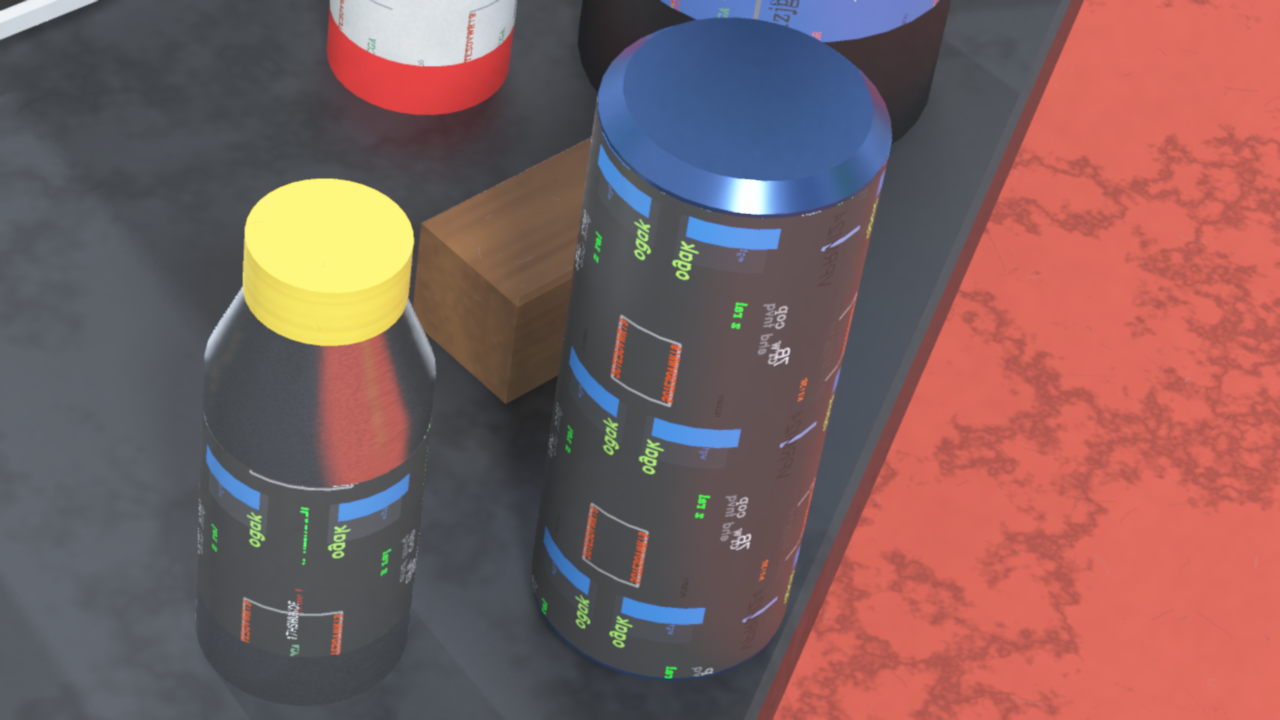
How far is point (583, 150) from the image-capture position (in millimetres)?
723

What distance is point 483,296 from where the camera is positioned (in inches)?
27.35

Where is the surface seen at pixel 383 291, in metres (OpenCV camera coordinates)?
(-0.045, -0.012, 0.578)

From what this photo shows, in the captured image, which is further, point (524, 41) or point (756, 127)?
point (524, 41)

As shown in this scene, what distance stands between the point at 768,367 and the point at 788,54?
0.186 feet

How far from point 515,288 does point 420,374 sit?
9.1cm

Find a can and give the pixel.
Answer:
(703, 341)

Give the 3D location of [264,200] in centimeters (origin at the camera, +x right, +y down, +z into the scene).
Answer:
(-6.8, -2.9, 58.8)

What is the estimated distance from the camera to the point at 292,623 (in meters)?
0.625

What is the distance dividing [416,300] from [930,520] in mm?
1077

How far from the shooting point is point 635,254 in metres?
0.581

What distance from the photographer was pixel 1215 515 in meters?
1.797

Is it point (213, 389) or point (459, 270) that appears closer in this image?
point (213, 389)

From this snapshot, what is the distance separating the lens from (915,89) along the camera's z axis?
0.779 meters

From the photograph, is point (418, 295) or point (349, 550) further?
point (418, 295)

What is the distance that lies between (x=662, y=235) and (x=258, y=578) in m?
0.109

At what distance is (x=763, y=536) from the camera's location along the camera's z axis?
630mm

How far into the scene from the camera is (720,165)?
1.859 feet
